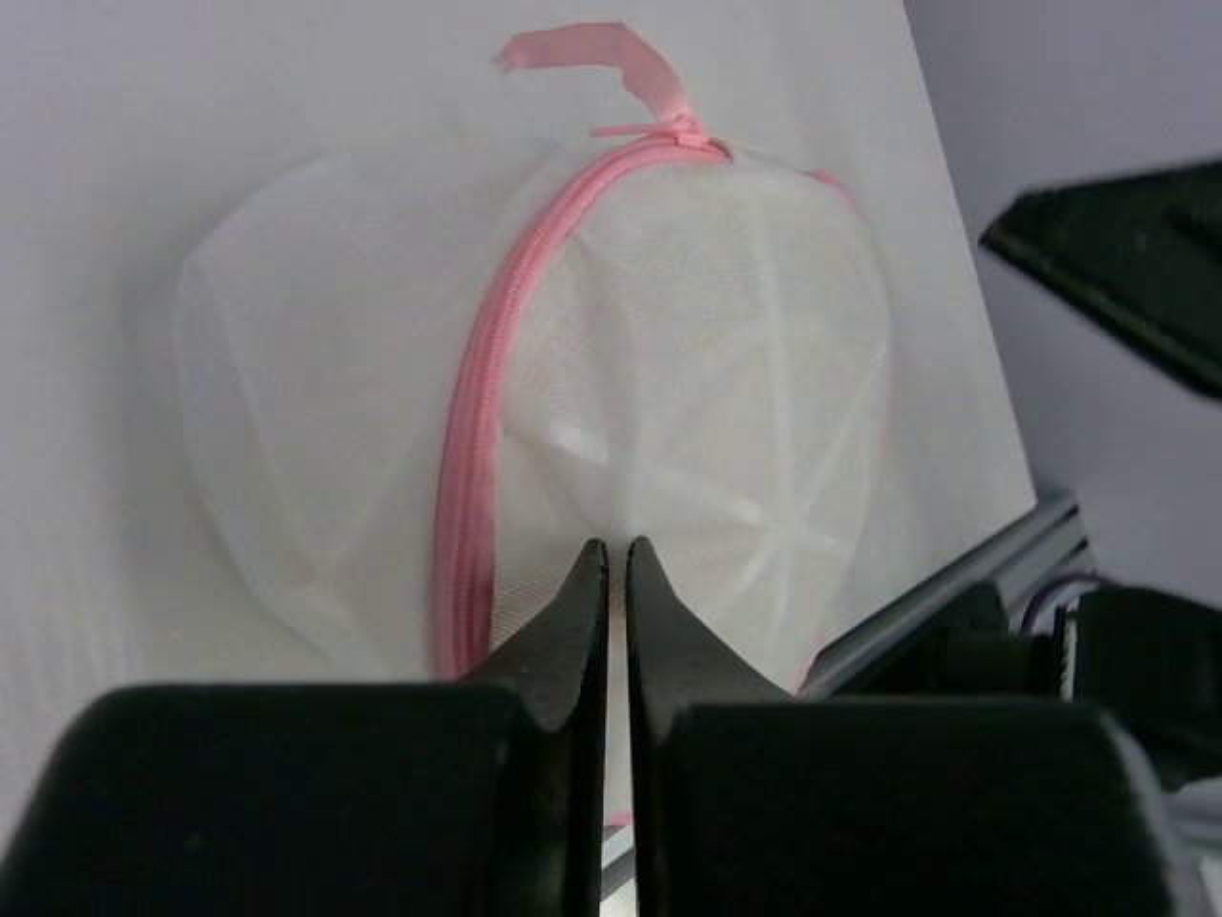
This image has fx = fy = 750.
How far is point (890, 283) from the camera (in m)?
0.492
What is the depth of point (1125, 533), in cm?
62.1
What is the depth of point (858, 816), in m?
0.030
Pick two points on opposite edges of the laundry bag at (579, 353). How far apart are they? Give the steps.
Real span ≈ 19.5 cm
Endpoints: (176, 344), (888, 361)
Apparent span = √((888 − 176)² + (361 − 344)²) = 712 px
